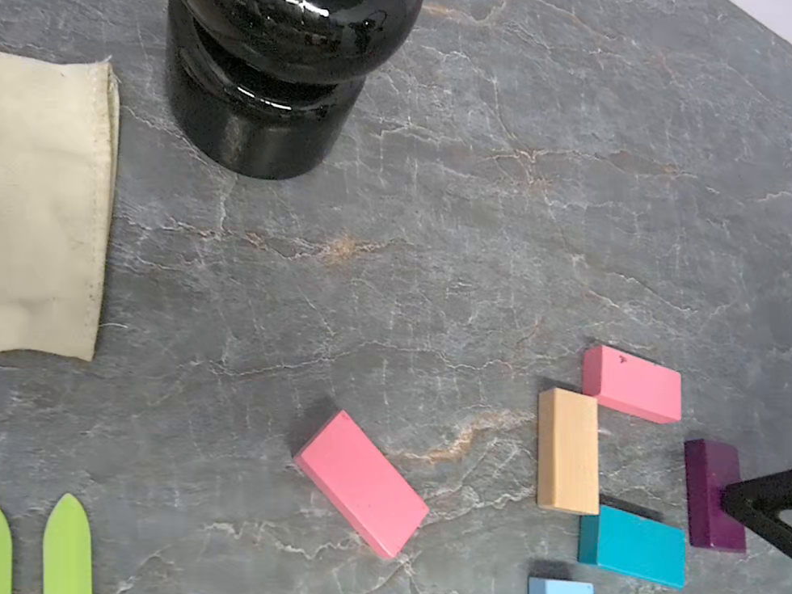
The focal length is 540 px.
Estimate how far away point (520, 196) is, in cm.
33.5
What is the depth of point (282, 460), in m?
0.248
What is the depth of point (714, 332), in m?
0.372
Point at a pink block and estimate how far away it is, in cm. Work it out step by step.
Position in the image: (339, 457)
Edges: (316, 433), (409, 537)
Size in the image = sqrt((409 - 316)^2 + (537 - 433)^2) = 140 px
Actual size: about 6.1 cm
Depth = focal length * actual size / size in the image = 540 * 6.1 / 140 = 23.5 cm
